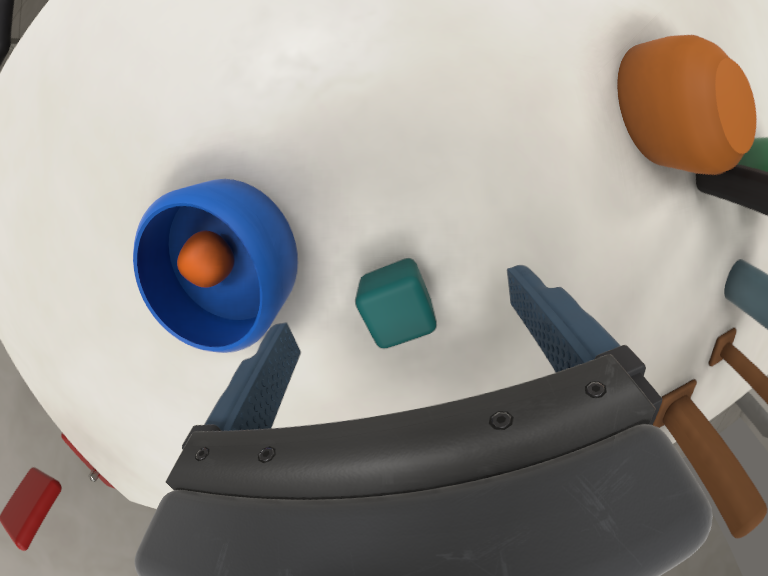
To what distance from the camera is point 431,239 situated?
200 mm

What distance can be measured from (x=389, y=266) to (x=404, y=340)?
47mm

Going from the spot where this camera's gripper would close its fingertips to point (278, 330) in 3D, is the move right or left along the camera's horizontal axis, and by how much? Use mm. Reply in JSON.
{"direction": "left", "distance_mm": 59}

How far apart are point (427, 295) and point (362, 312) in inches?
1.61

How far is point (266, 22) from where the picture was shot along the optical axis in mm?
139

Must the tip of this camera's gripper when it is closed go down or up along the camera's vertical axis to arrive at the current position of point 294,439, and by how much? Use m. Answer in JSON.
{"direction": "down", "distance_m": 0.021}

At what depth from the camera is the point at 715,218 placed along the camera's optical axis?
176 millimetres

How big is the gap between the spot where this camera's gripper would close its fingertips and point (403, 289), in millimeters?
23

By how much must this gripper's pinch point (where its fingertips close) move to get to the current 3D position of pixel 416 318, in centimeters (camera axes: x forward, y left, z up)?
(2.6, -1.2, -0.5)

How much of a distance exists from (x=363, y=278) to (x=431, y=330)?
5.4 centimetres

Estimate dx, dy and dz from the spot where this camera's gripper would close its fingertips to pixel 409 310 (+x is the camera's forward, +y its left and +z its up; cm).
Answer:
(2.4, -0.8, 0.0)

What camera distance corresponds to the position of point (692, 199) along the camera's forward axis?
17.3cm

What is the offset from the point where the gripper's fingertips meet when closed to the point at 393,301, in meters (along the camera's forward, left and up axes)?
(0.022, 0.001, 0.005)

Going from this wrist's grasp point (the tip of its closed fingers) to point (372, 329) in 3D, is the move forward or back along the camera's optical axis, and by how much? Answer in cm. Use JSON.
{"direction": "forward", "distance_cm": 3.1}

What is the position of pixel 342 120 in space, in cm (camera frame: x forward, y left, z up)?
(16.9, 2.5, 10.0)

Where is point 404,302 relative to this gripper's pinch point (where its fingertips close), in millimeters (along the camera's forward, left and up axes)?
(22, -5, 5)

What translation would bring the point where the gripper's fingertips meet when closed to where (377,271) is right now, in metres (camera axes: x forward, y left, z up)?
(0.047, 0.011, 0.023)

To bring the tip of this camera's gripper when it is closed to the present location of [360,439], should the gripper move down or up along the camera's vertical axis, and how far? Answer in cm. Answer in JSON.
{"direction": "down", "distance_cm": 1.8}

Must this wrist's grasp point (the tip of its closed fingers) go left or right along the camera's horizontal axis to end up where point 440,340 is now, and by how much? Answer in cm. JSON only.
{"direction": "right", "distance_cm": 3.6}

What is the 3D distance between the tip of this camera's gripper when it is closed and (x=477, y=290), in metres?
0.09
